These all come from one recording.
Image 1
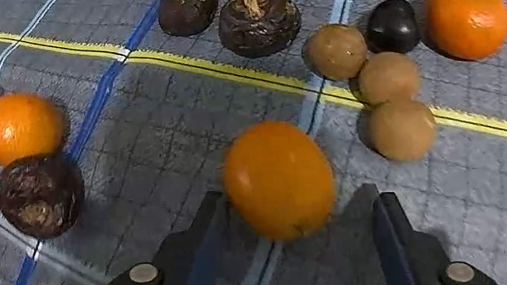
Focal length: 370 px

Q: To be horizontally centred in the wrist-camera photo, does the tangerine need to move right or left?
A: left
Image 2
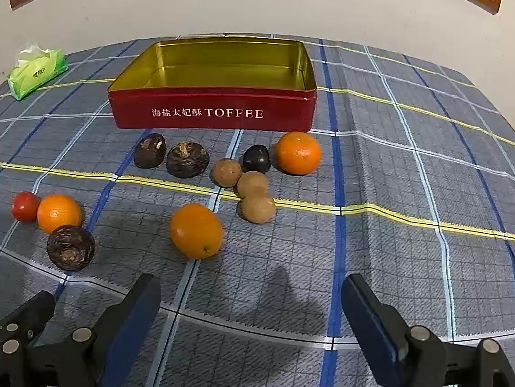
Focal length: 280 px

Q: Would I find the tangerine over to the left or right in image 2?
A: left
